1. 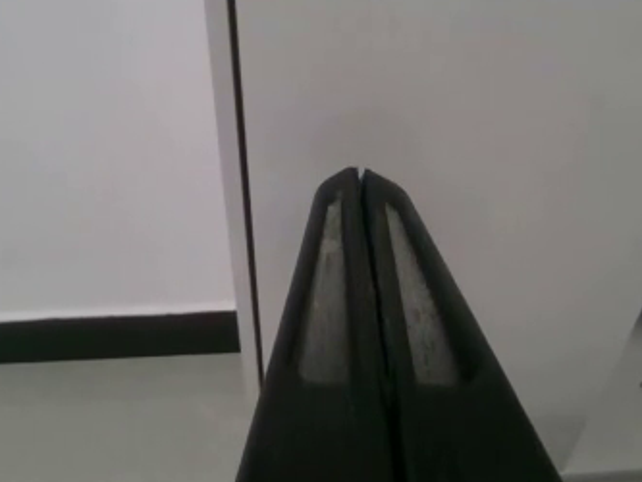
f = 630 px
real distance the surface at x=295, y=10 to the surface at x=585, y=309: 25 centimetres.
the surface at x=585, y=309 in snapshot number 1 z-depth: 37 centimetres.
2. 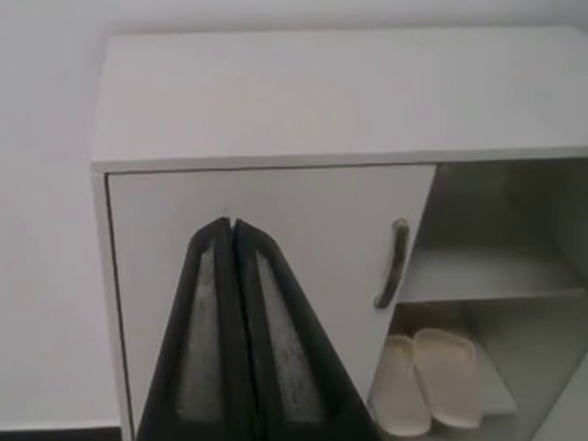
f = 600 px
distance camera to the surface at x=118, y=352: 46 centimetres.
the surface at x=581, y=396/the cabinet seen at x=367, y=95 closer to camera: The cabinet seen at x=367, y=95.
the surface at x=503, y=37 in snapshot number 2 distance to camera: 65 centimetres.
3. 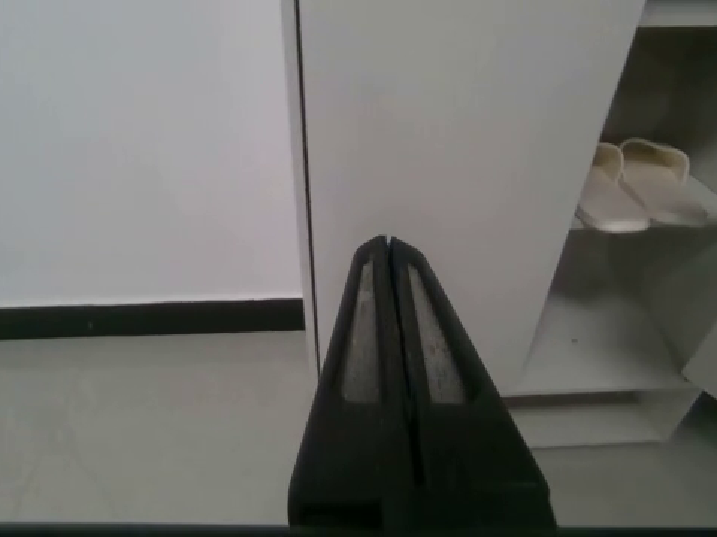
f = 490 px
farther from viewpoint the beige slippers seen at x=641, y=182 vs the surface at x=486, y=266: The beige slippers seen at x=641, y=182.
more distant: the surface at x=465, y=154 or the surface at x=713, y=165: The surface at x=713, y=165.
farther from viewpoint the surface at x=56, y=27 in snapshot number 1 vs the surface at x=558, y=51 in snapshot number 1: The surface at x=56, y=27 in snapshot number 1.
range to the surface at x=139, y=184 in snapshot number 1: 59 centimetres.
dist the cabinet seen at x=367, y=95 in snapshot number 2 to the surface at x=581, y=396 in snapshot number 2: 39 centimetres.
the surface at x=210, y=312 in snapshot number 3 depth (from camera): 78 centimetres.
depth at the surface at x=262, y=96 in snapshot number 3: 59 centimetres.
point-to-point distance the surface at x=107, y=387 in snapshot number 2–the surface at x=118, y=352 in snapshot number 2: 46 centimetres.
